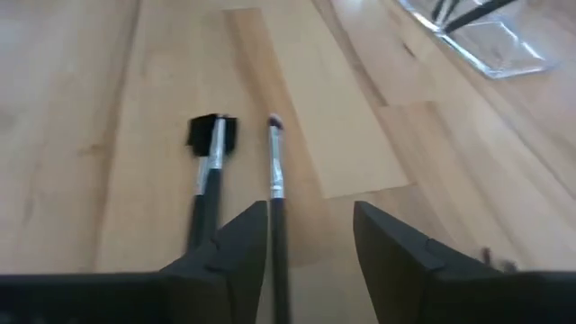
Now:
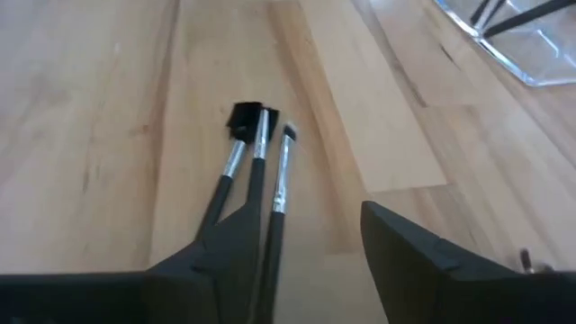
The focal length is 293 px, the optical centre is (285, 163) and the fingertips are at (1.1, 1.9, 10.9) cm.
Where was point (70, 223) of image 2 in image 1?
[9, 254]
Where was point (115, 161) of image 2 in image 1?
[62, 185]
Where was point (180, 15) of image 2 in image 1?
[138, 29]
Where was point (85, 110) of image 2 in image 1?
[32, 133]
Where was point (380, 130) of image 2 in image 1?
[340, 132]
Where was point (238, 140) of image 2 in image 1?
[203, 157]
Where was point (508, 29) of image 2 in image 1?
[469, 22]
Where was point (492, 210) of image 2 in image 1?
[456, 210]
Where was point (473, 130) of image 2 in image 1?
[435, 126]
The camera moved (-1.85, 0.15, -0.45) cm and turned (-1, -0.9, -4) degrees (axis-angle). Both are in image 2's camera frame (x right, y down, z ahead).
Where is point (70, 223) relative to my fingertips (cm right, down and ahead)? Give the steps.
In image 1: (9, 254)
Lens distortion: small
Without the rotation = (9, 254) rotated by (1, 0.9, 4) degrees = (13, 228)
Disparity in x = 13 - 70 = -57 px
Pixels from centre = 13 - 285 = -272 px
Depth = (focal length * move right - pixels from centre * move ahead) / disparity = (293 * (-1.85) - (-272) * (-0.45)) / (-57) = (-542.05 - 122.4) / (-57) = -664.45 / (-57) = 11.7 cm
Right of the camera = (x - centre x) * depth / focal length = (70 - 285) * 11.7 / 293 = -8.6 cm
Down from the camera = (y - centre y) * depth / focal length = (223 - 163) * 11.7 / 293 = 2.4 cm
Offset = (right, down, depth) - fingertips = (-8.6, 2.4, 11.7) - (1.1, 1.9, 10.9) = (-9.7, 0.5, 0.8) cm
Between the fingers? no
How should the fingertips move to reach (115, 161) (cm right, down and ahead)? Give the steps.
In image 1: (62, 185)
Lens distortion: small
Without the rotation = (62, 185) rotated by (1, 0.9, 4) degrees = (69, 164)
Disparity in x = 69 - 115 = -46 px
Pixels from centre = 69 - 285 = -216 px
Depth = (focal length * move right - pixels from centre * move ahead) / disparity = (293 * (-1.85) - (-216) * (-0.45)) / (-46) = (-542.05 - 97.2) / (-46) = -639.25 / (-46) = 13.9 cm
Right of the camera = (x - centre x) * depth / focal length = (115 - 285) * 13.9 / 293 = -8.1 cm
Down from the camera = (y - centre y) * depth / focal length = (161 - 163) * 13.9 / 293 = -0.1 cm
Offset = (right, down, depth) - fingertips = (-8.1, -0.1, 13.9) - (1.1, 1.9, 10.9) = (-9.2, -2.0, 3.0) cm
Between the fingers? no
